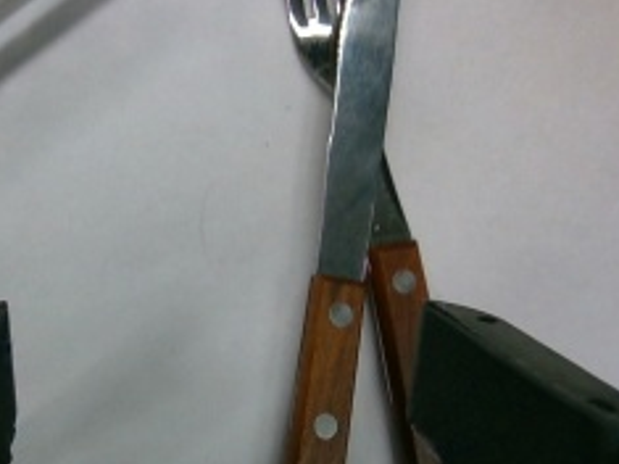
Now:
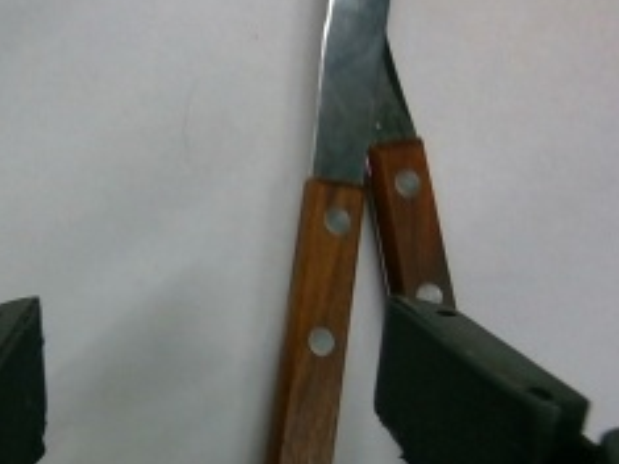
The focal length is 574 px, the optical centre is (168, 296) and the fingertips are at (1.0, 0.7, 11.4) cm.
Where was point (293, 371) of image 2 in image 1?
[299, 453]
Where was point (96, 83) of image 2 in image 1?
[121, 181]
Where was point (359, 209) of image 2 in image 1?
[360, 304]
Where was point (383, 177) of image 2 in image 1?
[382, 276]
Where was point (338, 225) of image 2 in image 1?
[341, 318]
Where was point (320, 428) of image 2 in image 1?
out of view
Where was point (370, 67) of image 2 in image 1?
[369, 175]
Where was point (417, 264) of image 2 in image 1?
[413, 354]
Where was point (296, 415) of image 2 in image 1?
out of view
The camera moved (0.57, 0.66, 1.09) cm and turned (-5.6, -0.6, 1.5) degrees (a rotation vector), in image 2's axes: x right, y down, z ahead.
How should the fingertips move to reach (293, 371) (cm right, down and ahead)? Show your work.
In image 1: (299, 453)
Lens distortion: small
With the camera's turn undone = (299, 453) rotated by (5.6, 0.6, -1.5) degrees = (306, 391)
Shift in y = 391 − 371 = 20 px
Pixels from centre = 391 − 296 = 95 px
Depth = (focal length × move down − pixels from centre × move ahead) ÷ shift = (574 × 0.66 − 95 × 1.09) ÷ 20 = (378.84 − 103.55) ÷ 20 = 275.29 ÷ 20 = 13.8 cm
Right of the camera = (x − centre x) × depth ÷ focal length = (293 − 168) × 13.8 ÷ 574 = 3.0 cm
Down from the camera = (y − centre y) × depth ÷ focal length = (371 − 296) × 13.8 ÷ 574 = 1.8 cm
Offset = (right, down, depth) − fingertips = (3.0, 1.8, 13.8) − (1.0, 0.7, 11.4) = (2.0, 1.1, 2.4) cm
If I closed now, would that point be between the fingertips? no
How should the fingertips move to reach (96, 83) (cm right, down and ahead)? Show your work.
In image 1: (121, 181)
Lens distortion: small
With the camera's turn undone = (121, 181) rotated by (5.6, 0.6, -1.5) degrees = (122, 123)
Shift in y = 123 − 83 = 40 px
Pixels from centre = 123 − 296 = -173 px
Depth = (focal length × move down − pixels from centre × move ahead) ÷ shift = (574 × 0.66 − (-173) × 1.09) ÷ 40 = (378.84 − (-188.57)) ÷ 40 = 567.41 ÷ 40 = 14.2 cm
Right of the camera = (x − centre x) × depth ÷ focal length = (96 − 168) × 14.2 ÷ 574 = -1.8 cm
Down from the camera = (y − centre y) × depth ÷ focal length = (83 − 296) × 14.2 ÷ 574 = -5.3 cm
Offset = (right, down, depth) − fingertips = (-1.8, -5.3, 14.2) − (1.0, 0.7, 11.4) = (-2.8, -6.0, 2.8) cm
If I closed now, would that point be between the fingertips? no
